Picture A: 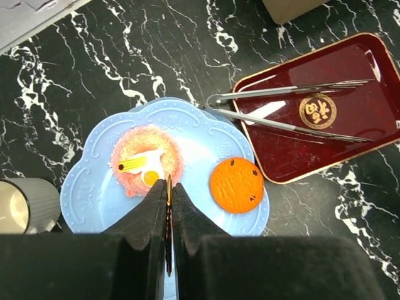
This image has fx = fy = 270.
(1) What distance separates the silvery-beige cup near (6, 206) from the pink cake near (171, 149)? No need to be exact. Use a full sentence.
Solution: As the crow flies, the silvery-beige cup near (6, 206) to the pink cake near (171, 149) is 28 centimetres.
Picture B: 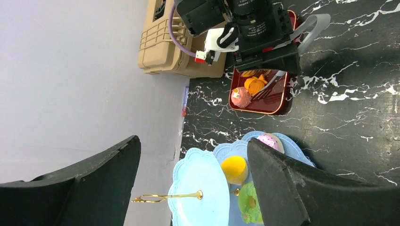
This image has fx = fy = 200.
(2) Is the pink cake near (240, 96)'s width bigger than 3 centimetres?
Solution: Yes
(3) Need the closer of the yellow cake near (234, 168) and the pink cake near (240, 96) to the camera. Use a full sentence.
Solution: Of the yellow cake near (234, 168) and the pink cake near (240, 96), nearest the camera position is the yellow cake.
